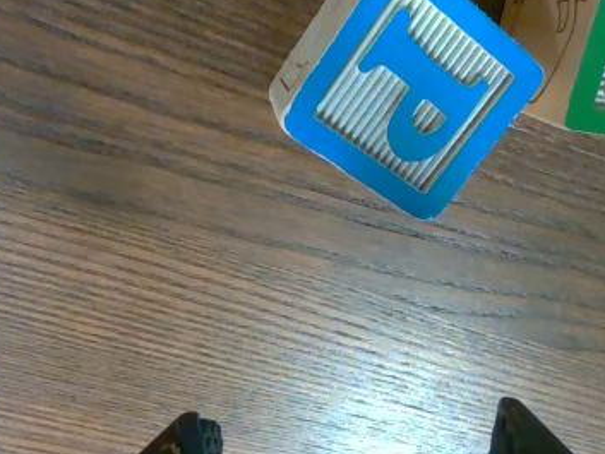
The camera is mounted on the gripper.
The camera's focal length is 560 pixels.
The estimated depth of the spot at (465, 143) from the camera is 0.085 meters.
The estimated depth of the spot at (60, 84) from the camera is 0.104 meters.
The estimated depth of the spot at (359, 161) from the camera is 0.084 meters.
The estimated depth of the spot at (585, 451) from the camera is 0.155 meters.
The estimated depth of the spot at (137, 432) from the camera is 0.135 meters.
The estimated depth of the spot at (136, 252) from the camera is 0.118 meters.
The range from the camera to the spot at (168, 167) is 0.112 meters.
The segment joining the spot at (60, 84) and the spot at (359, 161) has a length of 0.058 meters.
